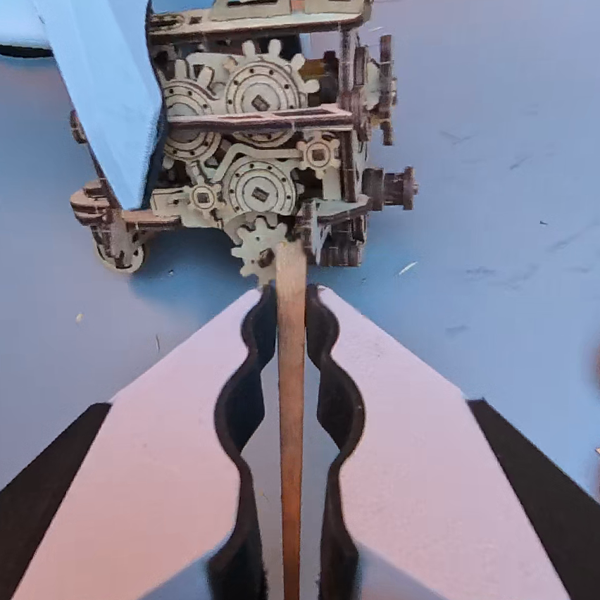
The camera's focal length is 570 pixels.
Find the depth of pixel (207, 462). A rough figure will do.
I'd say 8 cm.
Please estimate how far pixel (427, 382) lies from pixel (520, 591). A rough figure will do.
That's roughly 4 cm.
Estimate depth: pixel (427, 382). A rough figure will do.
10 cm, roughly.
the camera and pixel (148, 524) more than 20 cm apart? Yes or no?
No
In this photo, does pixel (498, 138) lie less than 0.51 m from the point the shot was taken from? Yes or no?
Yes
